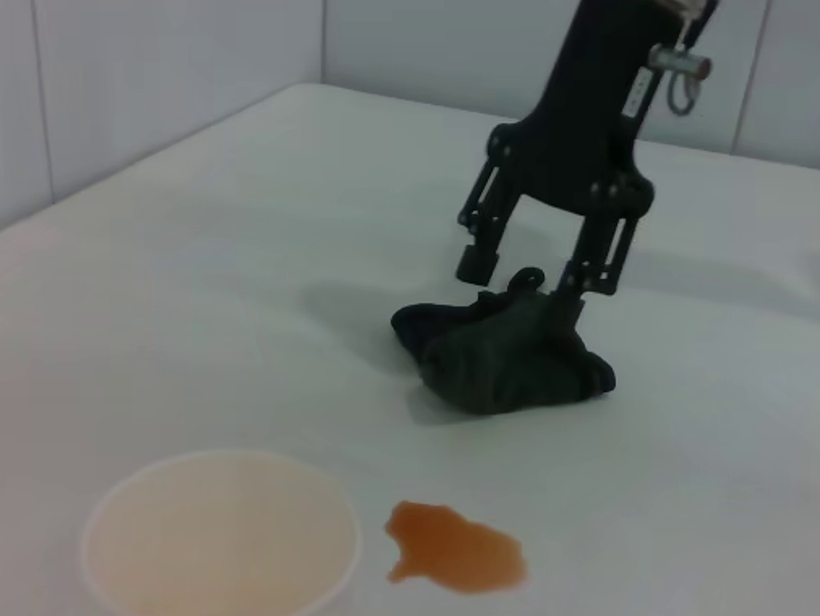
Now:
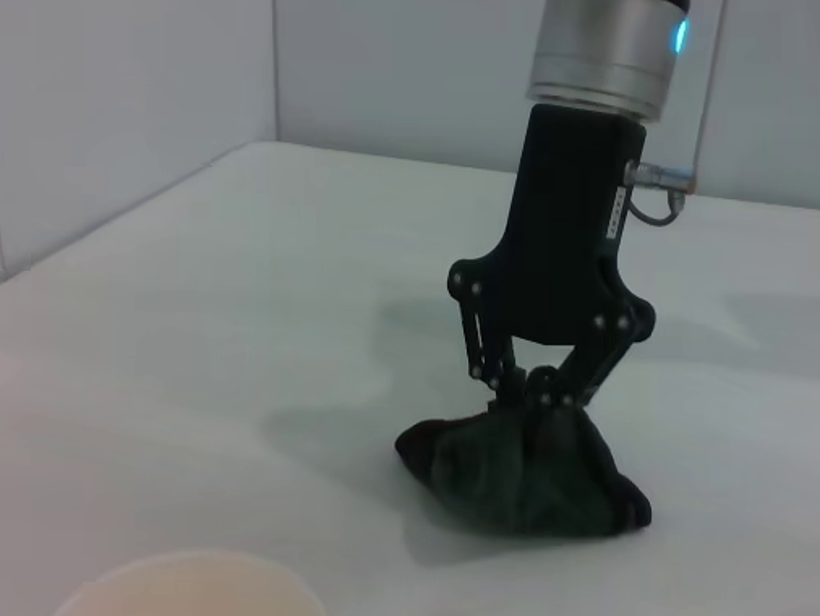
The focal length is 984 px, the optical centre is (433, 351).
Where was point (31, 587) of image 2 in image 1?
[75, 489]
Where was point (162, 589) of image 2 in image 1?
[203, 484]
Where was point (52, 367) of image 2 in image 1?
[98, 288]
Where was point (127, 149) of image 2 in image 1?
[175, 82]
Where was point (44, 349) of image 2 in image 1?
[91, 271]
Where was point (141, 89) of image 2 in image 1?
[191, 23]
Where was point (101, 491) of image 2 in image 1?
[142, 406]
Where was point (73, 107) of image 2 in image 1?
[125, 37]
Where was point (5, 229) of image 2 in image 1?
[56, 154]
